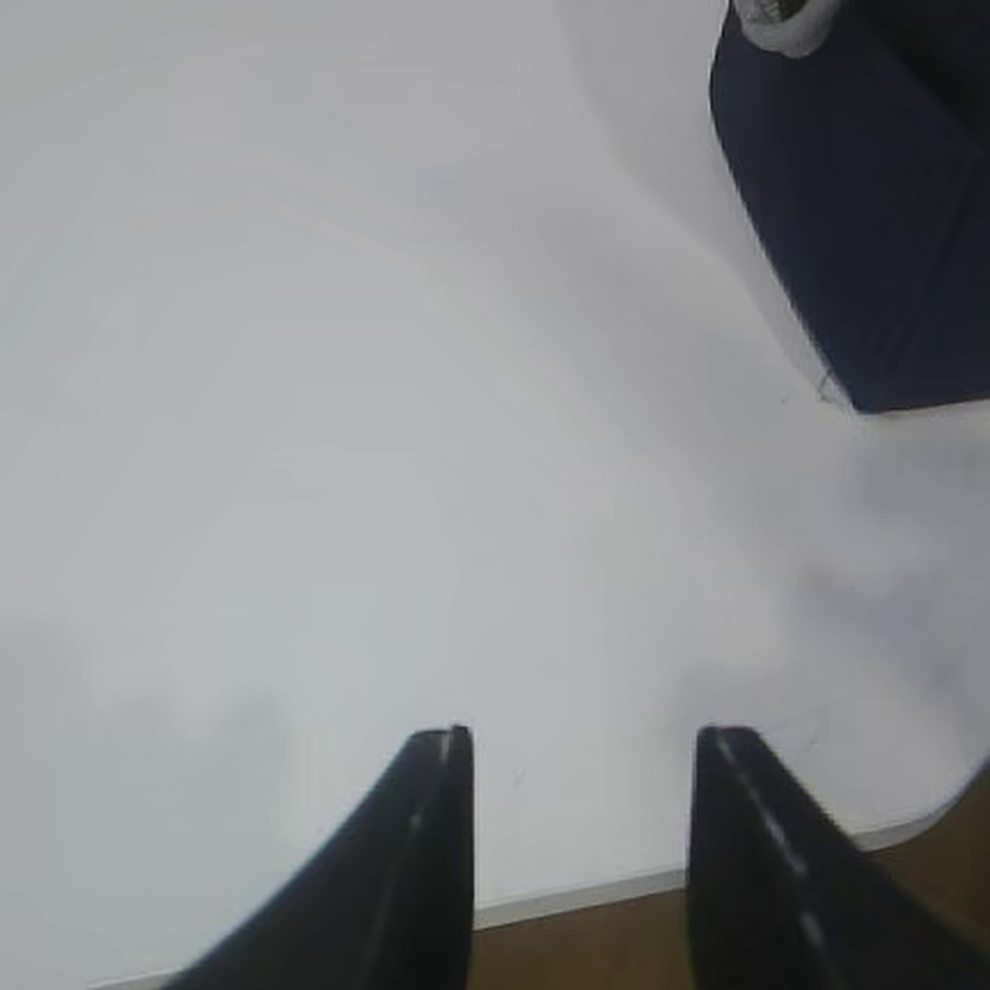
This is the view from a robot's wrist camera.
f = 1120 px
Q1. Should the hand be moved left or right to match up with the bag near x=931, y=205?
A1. right

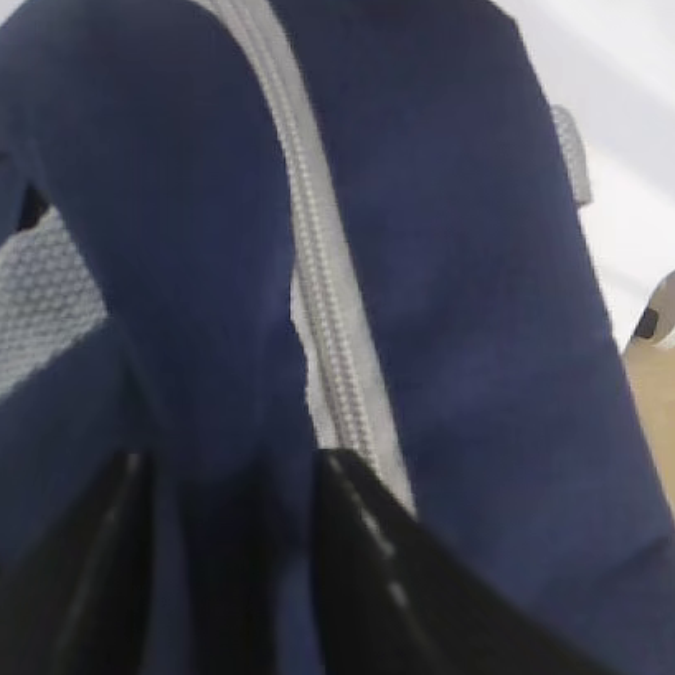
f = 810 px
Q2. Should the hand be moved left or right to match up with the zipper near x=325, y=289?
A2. right

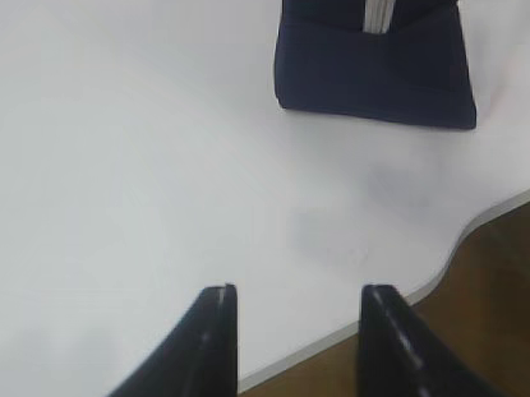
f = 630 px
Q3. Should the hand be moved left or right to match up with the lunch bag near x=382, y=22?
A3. right

